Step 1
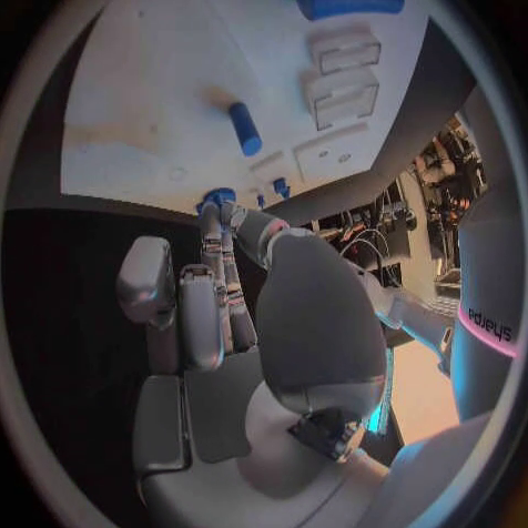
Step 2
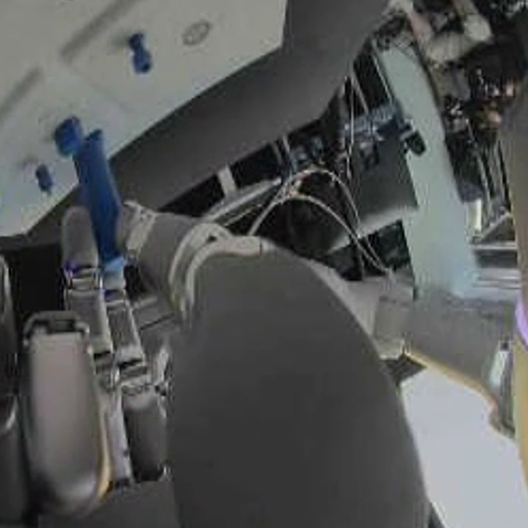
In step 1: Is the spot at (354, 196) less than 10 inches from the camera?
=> No
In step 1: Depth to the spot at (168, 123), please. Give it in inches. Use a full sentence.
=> The range from the camera to the spot at (168, 123) is 3.8 inches.
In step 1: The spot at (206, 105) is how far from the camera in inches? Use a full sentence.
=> The camera's distance to the spot at (206, 105) comes out to 3.8 inches.
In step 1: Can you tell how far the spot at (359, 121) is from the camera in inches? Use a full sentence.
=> The estimated depth of the spot at (359, 121) from the camera is 5.4 inches.
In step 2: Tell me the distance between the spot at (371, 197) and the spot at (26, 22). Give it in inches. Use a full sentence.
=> Measured point to point, the spot at (371, 197) and the spot at (26, 22) are 66.4 inches apart.
